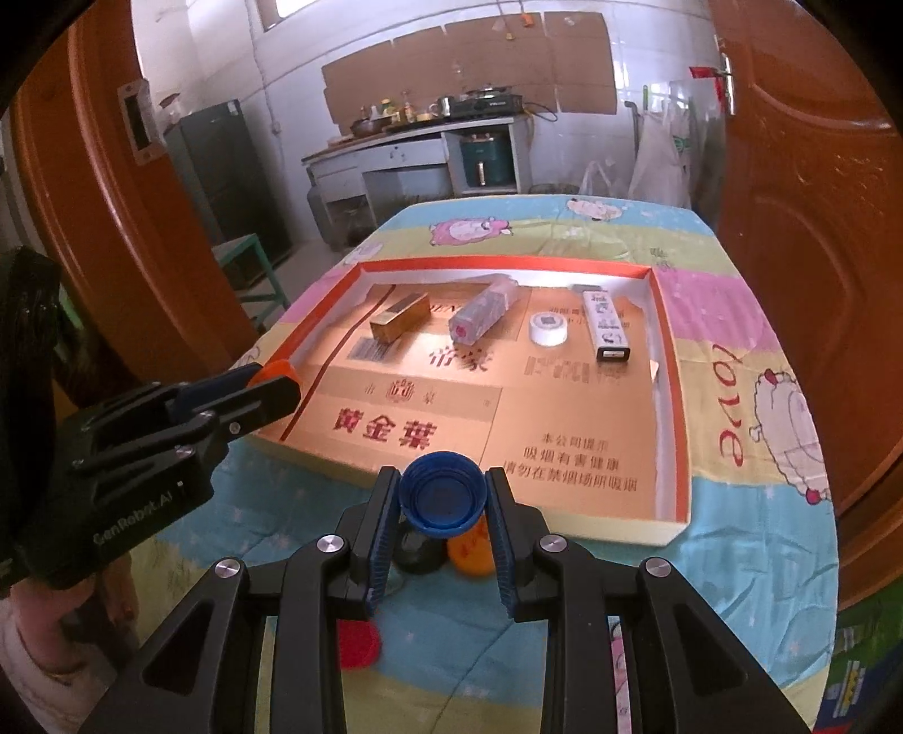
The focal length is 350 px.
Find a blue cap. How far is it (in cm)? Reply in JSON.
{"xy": [443, 488], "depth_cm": 12.1}
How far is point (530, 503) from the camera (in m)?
0.175
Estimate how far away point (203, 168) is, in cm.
161.0
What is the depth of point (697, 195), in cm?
102.5
